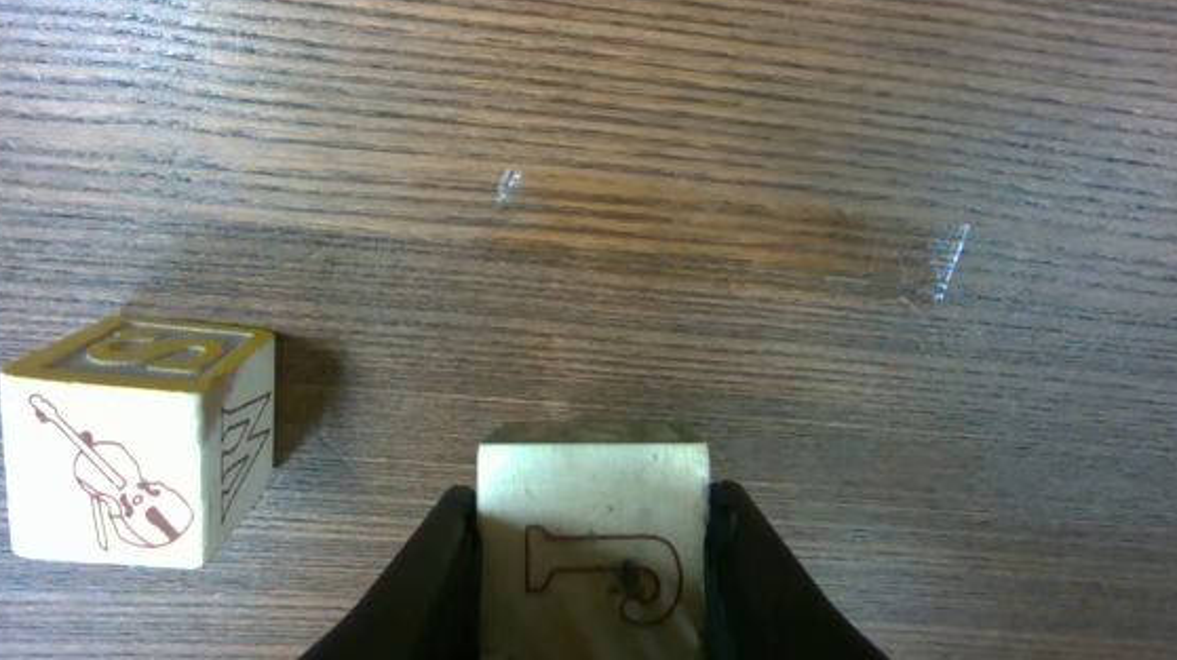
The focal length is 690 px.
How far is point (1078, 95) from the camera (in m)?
0.129
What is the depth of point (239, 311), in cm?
12.7
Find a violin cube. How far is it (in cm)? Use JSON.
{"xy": [140, 399], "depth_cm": 9.9}
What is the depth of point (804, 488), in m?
0.144
